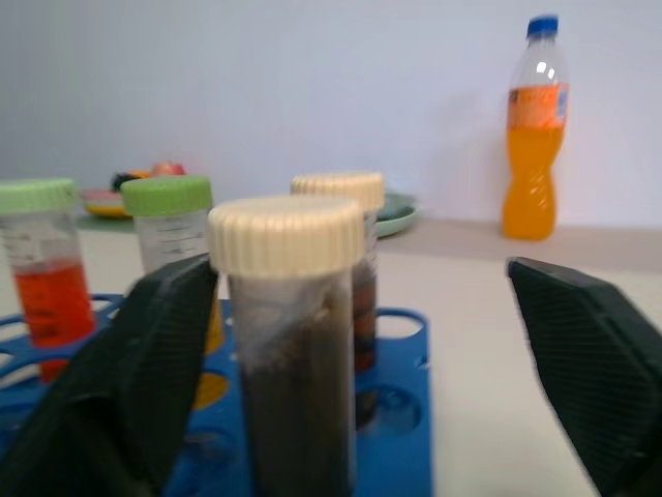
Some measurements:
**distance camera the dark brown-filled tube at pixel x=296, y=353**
0.078 meters.

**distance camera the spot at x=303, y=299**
0.074 meters.

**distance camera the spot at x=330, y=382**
0.084 meters.

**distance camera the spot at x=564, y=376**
0.075 meters.

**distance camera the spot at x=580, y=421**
0.071 meters.

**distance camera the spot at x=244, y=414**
0.087 meters.

